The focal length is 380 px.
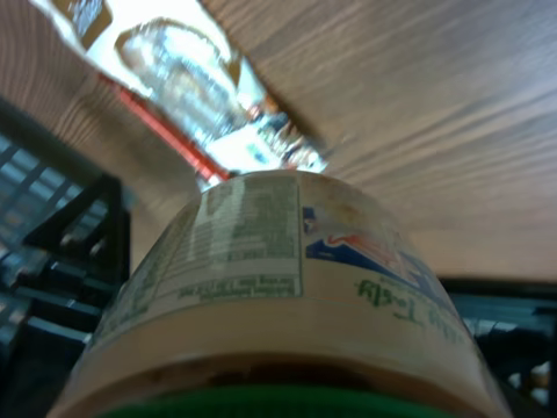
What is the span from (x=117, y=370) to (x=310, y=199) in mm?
51

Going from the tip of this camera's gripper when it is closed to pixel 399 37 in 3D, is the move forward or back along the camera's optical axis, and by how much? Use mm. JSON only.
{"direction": "forward", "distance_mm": 94}

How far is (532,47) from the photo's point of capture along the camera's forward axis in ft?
0.55

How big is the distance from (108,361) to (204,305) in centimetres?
1.8

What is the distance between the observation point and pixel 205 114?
27.2 centimetres

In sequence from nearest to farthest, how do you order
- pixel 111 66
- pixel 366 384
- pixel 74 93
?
pixel 366 384, pixel 111 66, pixel 74 93

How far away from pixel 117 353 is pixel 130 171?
478 mm

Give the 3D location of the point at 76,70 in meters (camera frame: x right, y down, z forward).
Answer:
(-0.187, -0.128, 0.347)

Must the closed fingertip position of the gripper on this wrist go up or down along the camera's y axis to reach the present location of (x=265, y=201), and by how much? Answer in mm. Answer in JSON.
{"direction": "up", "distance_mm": 36}

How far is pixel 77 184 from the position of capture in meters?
0.52

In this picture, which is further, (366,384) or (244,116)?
(244,116)

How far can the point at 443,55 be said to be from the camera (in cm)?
18.7

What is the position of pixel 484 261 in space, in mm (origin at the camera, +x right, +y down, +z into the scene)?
(181, 46, 326)

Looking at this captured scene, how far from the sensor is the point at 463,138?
22.5 cm

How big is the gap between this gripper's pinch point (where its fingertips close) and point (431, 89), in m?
0.17

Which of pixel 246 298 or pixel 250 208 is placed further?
pixel 250 208

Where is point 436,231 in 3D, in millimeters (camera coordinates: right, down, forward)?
(136, 19, 320)

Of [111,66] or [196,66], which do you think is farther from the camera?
[111,66]

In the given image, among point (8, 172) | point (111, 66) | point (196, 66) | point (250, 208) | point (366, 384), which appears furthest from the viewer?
point (8, 172)

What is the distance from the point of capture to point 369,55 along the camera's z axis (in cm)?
20.5

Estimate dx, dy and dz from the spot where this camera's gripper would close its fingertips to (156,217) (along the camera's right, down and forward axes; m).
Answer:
(-0.204, -0.020, 0.532)

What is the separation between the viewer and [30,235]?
267 mm

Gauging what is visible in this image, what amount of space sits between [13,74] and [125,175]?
0.557ft

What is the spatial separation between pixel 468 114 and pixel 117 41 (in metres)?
0.22

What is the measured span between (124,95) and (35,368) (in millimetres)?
215

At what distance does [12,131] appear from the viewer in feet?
1.58

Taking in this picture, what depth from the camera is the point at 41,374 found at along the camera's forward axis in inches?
10.86
